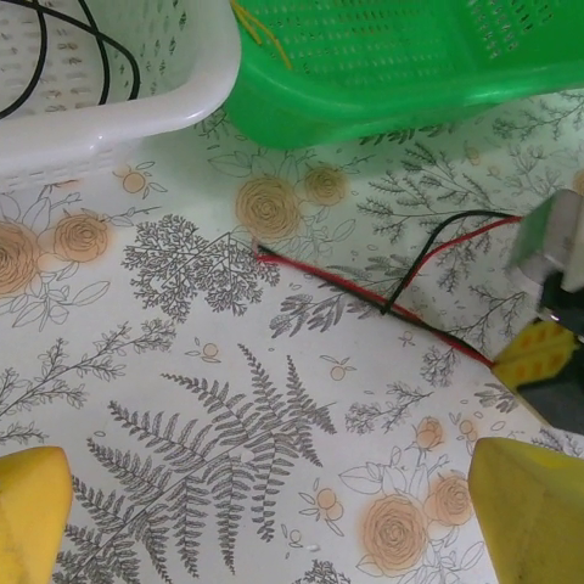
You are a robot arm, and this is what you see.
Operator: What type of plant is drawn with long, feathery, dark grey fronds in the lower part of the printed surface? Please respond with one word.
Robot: Fern
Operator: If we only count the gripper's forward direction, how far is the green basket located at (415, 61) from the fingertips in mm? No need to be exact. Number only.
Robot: 304
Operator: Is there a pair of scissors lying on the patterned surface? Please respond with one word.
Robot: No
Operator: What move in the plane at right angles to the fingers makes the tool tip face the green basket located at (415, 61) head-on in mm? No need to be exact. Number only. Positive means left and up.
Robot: (-107, +74)
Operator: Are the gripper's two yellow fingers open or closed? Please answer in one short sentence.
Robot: The two yellow fingers are open.
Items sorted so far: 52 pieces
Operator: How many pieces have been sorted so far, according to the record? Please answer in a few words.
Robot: 52 pieces
